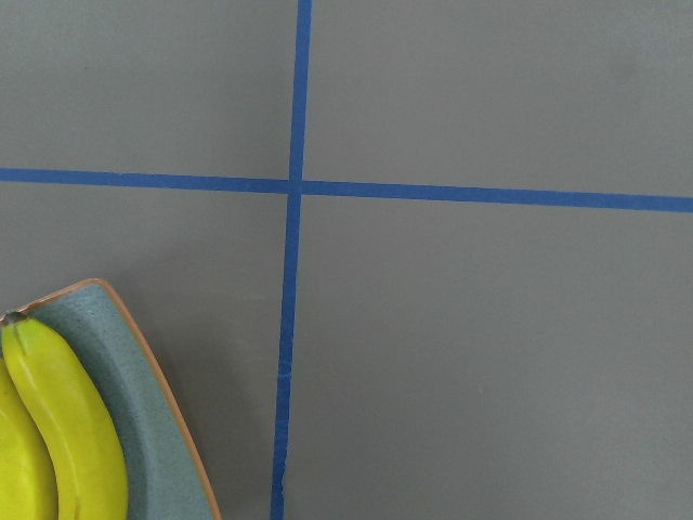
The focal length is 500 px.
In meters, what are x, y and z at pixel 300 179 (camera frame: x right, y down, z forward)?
(-0.033, -0.060, 0.365)

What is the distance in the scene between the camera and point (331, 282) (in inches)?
14.36

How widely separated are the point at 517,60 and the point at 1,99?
1.270 feet

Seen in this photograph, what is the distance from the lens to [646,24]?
339 mm

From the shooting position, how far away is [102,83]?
1.240ft

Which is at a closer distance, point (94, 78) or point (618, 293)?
point (618, 293)

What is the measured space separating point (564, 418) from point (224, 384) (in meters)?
0.245

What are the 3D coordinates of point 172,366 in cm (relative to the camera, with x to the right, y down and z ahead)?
(-13.1, 7.9, 37.8)

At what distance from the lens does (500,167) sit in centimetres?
35.1

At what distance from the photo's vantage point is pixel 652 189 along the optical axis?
1.121 feet

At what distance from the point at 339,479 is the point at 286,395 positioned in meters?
0.072

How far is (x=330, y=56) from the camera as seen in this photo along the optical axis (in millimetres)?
361

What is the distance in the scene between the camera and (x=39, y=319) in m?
0.325

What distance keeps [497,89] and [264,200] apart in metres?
0.182

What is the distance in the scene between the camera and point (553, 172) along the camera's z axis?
34.8 cm

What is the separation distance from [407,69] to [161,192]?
7.90 inches

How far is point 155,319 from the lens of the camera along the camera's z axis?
1.241 feet

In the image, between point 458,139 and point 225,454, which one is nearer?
point 458,139

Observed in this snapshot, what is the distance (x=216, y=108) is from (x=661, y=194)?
31.9 cm

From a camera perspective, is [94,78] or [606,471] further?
[94,78]

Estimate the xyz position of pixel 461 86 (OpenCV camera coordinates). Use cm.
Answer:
(8.1, -12.3, 35.2)
